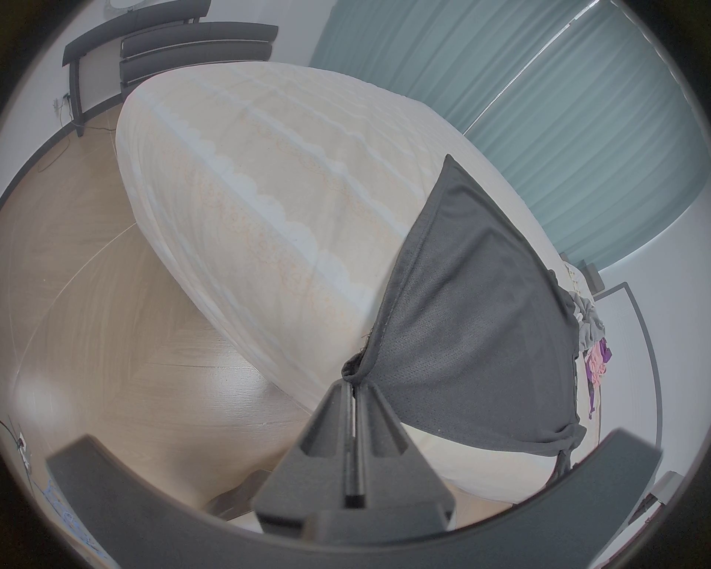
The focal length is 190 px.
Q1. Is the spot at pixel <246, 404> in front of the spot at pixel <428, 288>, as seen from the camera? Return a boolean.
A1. False

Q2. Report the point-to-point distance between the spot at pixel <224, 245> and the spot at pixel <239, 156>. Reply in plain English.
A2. The vector from the spot at pixel <224, 245> to the spot at pixel <239, 156> has a length of 7.3 centimetres.

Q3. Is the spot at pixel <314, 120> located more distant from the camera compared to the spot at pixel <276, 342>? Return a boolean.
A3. True

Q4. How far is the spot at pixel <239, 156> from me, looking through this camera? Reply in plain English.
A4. Relative to the camera, the spot at pixel <239, 156> sits at a depth of 11.5 centimetres.

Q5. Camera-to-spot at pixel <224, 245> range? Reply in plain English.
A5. As far as I can tell, the spot at pixel <224, 245> is 10.6 centimetres from the camera.

